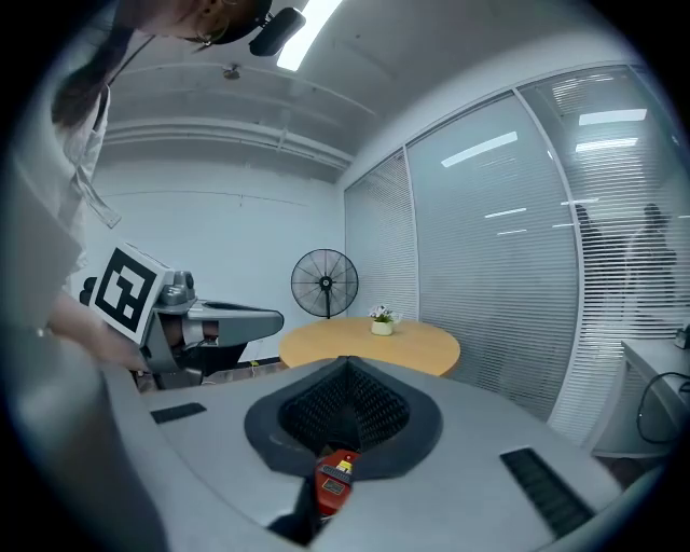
Could you work out the distance between the point at (318, 265) and the point at (411, 153), in centimetres? Round it. Number only.
153
Is it the case that the point at (312, 169) lies farther from the camera than the point at (244, 292)?
Yes
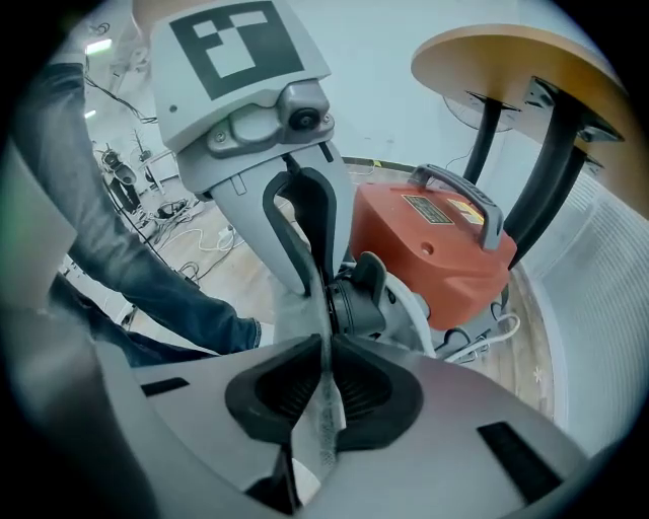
Could you work out the distance between the point at (351, 329) and the point at (441, 170), in centimetres? Round it. Number only.
21
Is it the case that the point at (263, 271) lies farther from the camera than the point at (441, 170)?
Yes
